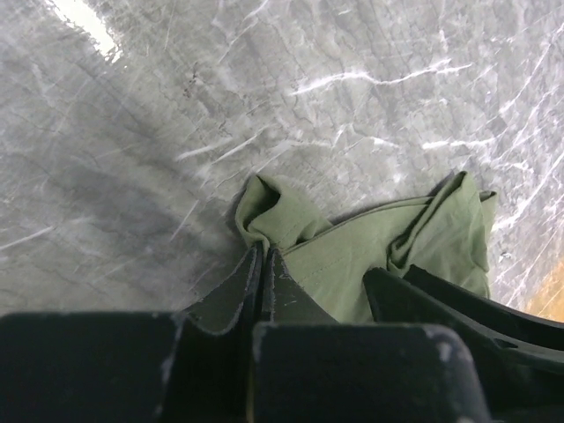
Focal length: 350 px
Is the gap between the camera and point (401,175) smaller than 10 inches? Yep.
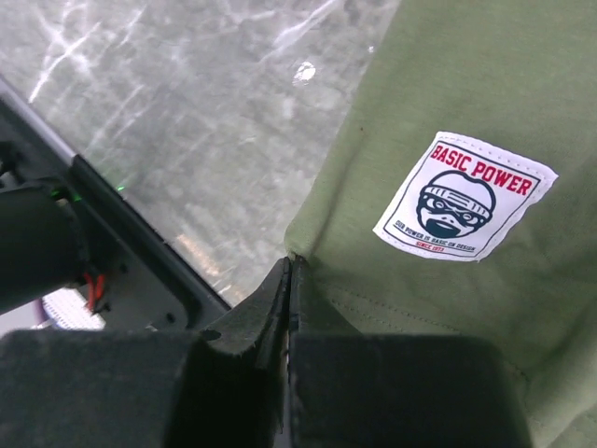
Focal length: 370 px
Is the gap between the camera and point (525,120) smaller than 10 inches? Yep.
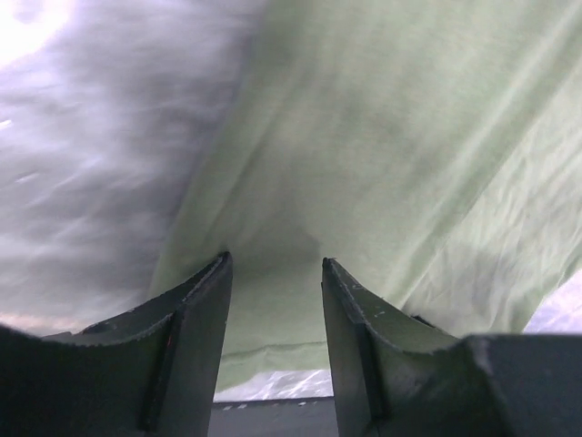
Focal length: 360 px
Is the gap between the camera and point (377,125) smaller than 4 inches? Nope.
